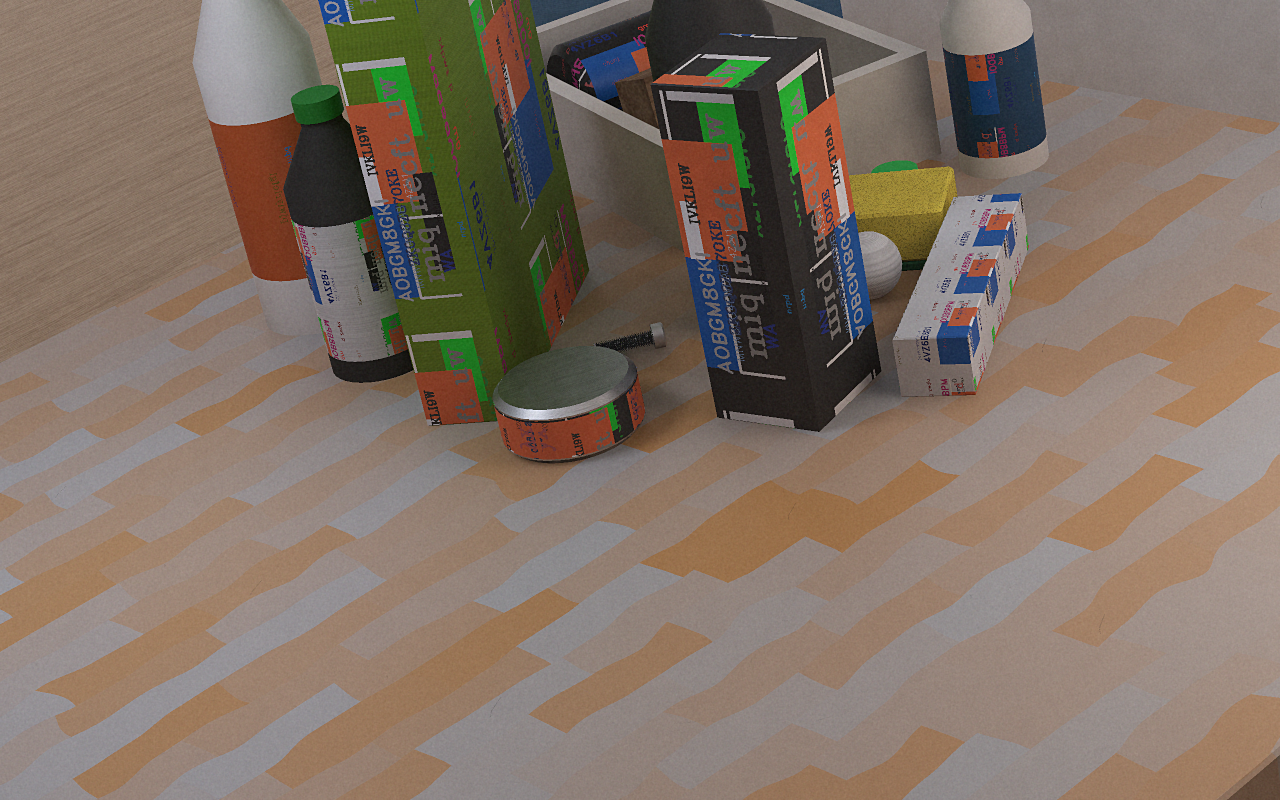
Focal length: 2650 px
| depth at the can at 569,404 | 4.9 feet |
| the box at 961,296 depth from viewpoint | 5.0 feet |
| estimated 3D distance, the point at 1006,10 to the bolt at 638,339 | 1.1 feet |
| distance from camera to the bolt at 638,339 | 5.3 feet |
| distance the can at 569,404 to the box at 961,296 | 0.8 feet |
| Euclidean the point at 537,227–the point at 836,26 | 1.1 feet |
